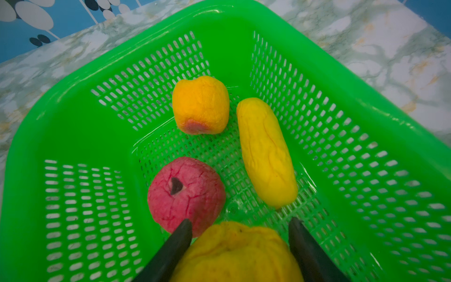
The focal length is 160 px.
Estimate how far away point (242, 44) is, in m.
0.185
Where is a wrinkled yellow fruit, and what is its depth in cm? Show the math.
Pixel: (268, 165)
Edge pixels: (246, 98), (282, 205)
Size in the image = √((282 − 246)² + (205 − 98)²) = 113 px
True size ≈ 10.6 cm
Depth = focal length × true size ÷ size in the image = 160 × 10.6 ÷ 113 = 15.0 cm
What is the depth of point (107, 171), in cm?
18.5
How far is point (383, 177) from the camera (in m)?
0.115
